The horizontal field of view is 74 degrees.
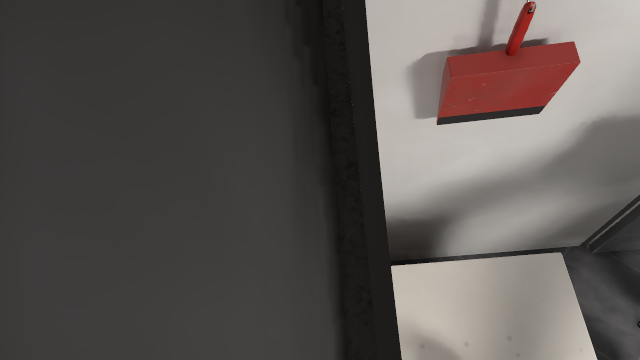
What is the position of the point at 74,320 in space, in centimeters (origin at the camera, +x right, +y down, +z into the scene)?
(-11.5, 6.6, 19.8)

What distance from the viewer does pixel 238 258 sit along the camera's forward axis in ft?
1.51

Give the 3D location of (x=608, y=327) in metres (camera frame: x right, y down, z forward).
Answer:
(1.270, 0.649, 1.864)

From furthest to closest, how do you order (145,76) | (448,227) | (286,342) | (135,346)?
(448,227) → (286,342) → (145,76) → (135,346)

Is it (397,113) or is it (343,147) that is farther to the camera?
(343,147)

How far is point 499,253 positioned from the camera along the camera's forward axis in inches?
81.88

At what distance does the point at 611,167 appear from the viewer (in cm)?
137.3

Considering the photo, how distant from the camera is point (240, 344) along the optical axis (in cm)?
43.8

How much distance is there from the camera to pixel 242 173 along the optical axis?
510mm

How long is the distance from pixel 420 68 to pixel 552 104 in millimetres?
393

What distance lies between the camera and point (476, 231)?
5.972 ft

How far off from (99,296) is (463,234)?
179.5 cm

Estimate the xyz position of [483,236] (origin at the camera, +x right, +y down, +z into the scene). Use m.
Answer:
(0.725, 0.251, 1.877)

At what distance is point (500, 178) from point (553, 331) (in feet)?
1.63

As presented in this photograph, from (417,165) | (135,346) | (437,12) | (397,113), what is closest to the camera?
(135,346)

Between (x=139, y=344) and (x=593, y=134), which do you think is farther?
(x=593, y=134)

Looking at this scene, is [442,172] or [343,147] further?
[343,147]

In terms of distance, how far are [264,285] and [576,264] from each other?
6.417 feet

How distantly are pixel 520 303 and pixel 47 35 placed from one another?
49.12 inches

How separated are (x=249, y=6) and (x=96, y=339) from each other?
0.55 m

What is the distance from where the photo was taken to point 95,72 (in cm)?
23.5

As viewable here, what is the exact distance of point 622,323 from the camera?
6.116 feet

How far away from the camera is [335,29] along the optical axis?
297.2cm
